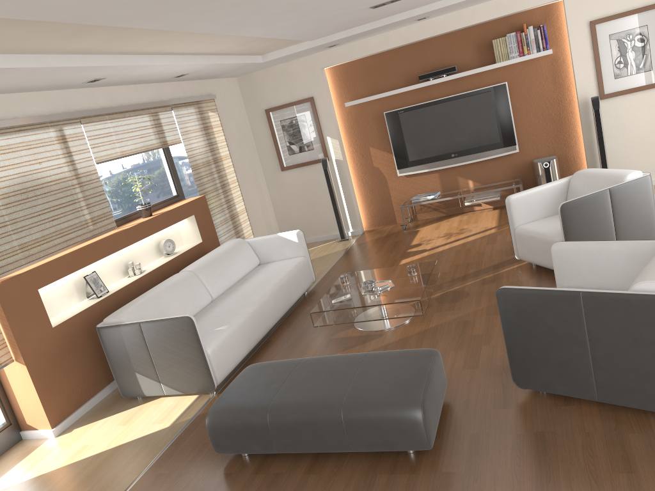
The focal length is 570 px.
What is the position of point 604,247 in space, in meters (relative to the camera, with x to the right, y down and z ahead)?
(1.61, 0.01, 3.31)

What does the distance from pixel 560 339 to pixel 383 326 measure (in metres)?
1.88

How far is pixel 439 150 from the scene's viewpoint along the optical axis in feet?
24.6

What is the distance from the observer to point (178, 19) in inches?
133

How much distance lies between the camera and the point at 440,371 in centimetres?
323

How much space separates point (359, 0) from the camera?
14.3ft

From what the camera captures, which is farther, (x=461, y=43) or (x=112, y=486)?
(x=461, y=43)

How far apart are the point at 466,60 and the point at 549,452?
18.4 feet

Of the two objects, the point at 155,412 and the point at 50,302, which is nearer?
the point at 155,412

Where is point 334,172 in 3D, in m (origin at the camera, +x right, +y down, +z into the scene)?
(0.10, -1.01, 7.87)

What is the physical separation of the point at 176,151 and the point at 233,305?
8.62 ft

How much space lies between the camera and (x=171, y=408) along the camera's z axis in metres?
4.16

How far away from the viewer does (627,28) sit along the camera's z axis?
6.29 m

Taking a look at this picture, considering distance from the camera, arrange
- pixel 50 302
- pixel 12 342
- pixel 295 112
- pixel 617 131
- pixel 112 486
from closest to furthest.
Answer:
pixel 112 486
pixel 12 342
pixel 50 302
pixel 617 131
pixel 295 112

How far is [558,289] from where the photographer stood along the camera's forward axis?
283 cm

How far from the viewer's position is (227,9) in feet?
11.3

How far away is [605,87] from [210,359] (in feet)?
17.7

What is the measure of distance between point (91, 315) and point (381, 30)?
180 inches

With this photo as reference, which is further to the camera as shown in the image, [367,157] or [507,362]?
[367,157]

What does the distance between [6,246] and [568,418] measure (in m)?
3.90

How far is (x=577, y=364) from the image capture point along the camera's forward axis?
2.88 metres

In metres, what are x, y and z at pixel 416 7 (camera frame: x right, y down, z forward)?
(0.87, -2.33, 5.55)

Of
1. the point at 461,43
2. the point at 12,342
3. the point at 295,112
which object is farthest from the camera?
the point at 295,112
